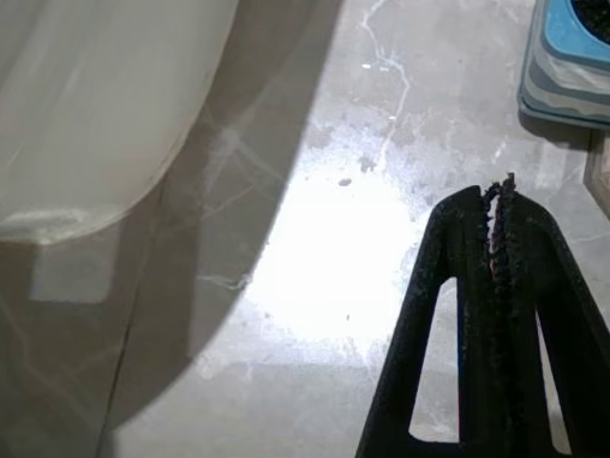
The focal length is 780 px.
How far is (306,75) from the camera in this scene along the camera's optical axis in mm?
652

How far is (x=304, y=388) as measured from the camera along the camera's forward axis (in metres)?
0.63

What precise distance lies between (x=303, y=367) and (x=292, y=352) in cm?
1.5

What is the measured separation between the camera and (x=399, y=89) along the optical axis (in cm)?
64.2

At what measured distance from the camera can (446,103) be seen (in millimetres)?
636

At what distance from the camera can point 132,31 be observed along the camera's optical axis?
1.786ft

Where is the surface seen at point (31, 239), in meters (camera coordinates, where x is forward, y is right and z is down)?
(0.664, -0.219, 0.010)

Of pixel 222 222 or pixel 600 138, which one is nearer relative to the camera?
pixel 600 138

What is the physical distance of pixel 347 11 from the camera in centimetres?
65.5

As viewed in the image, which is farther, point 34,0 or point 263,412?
point 263,412

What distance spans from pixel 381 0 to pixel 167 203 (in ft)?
0.80

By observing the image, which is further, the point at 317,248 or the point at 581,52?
the point at 317,248

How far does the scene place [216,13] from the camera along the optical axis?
63.5cm

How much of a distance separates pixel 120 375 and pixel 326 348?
167 mm

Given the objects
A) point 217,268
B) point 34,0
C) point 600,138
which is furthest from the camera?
point 217,268

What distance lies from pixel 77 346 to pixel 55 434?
72 millimetres

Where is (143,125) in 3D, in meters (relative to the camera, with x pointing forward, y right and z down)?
(0.598, -0.118, -0.076)

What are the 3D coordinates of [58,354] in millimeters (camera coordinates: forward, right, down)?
(656, -198, 103)

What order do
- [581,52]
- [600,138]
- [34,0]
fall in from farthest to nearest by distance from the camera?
[600,138], [581,52], [34,0]

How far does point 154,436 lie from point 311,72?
323 millimetres

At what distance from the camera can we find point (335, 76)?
2.131 ft

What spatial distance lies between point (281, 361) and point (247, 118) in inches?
7.91

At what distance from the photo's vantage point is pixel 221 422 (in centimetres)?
63.2
